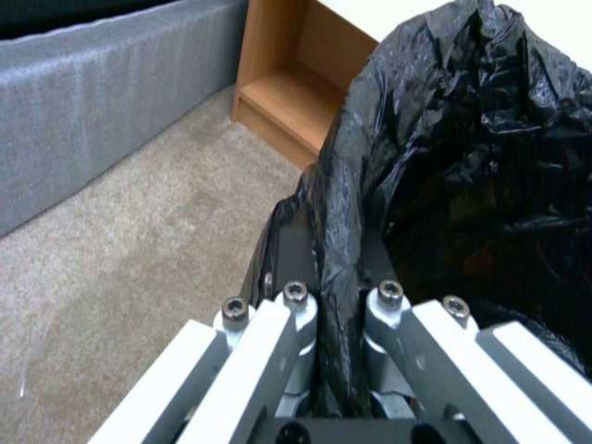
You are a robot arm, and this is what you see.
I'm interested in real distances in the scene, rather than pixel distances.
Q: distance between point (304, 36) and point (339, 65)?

12.2 cm.

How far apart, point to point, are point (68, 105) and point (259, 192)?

33.6 cm.

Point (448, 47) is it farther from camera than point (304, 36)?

Nope.

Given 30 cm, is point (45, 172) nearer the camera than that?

Nope.

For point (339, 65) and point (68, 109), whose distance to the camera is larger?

Point (339, 65).

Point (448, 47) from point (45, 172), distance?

50.3 cm.

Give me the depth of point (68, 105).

40.8 cm.

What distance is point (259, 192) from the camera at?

63.7 cm.

